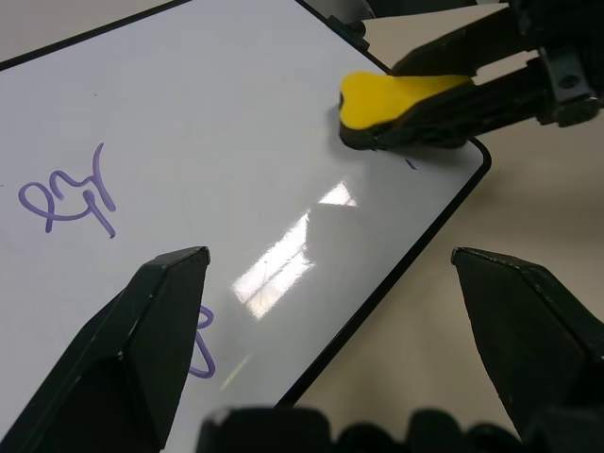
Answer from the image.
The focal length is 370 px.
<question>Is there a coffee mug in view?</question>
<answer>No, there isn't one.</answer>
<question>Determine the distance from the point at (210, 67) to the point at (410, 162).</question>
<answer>124 millimetres.</answer>
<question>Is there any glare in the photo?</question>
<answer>Yes, bright light reflects off the glossy white surface.</answer>
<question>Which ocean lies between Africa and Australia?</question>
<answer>The Indian Ocean lies between Africa and Australia.</answer>
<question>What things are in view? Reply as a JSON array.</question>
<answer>["whiteboard", "purple marker scribbles", "yellow and black eraser", "black gripper fingers", "beige surface"]</answer>
